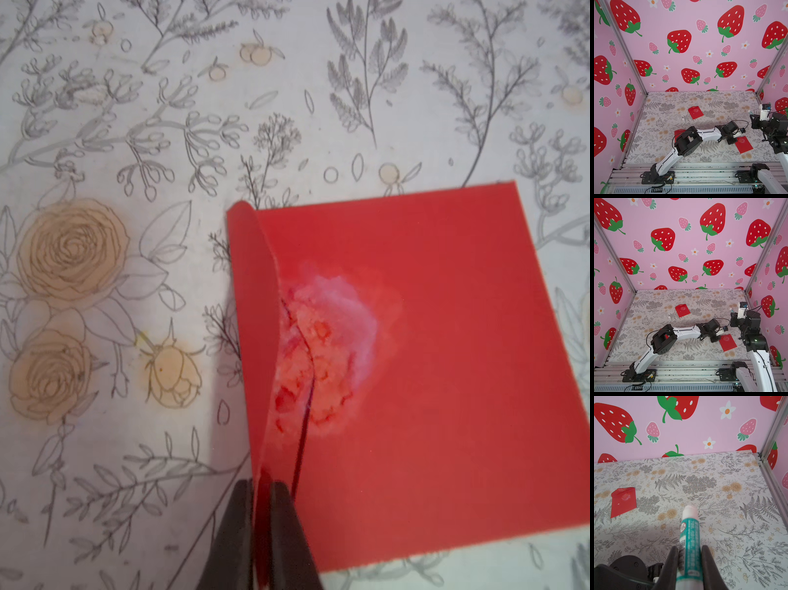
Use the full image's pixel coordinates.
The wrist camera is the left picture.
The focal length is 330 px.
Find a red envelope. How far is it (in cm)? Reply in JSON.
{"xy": [448, 382], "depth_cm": 10.8}
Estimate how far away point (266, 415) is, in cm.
10.3
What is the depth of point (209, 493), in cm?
10.1
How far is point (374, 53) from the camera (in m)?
0.145
